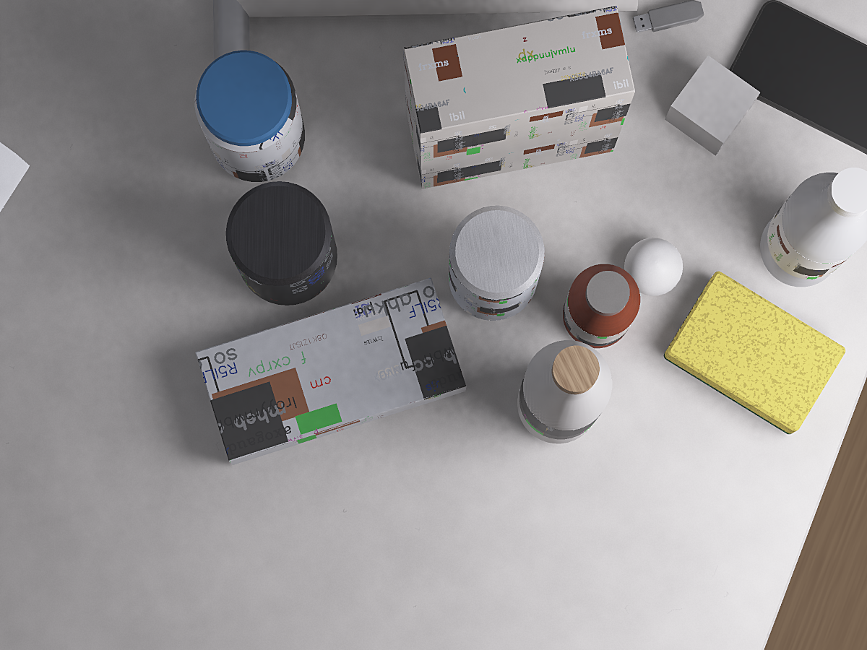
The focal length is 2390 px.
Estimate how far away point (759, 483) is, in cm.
175.8
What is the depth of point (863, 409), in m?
2.657
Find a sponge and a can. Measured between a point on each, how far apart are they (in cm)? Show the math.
Sponge: pixel (754, 353), depth: about 173.8 cm
Can: pixel (282, 243), depth: about 167.0 cm
Offset across the image: about 34.8 cm
Depth offset = 173.8 - 167.0 = 6.8 cm
Straight-line distance = sqrt(offset across the image^2 + depth offset^2) = sqrt(34.8^2 + 6.8^2) = 35.5 cm
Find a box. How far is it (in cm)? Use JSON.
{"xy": [517, 96], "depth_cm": 159.0}
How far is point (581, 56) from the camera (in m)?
1.594
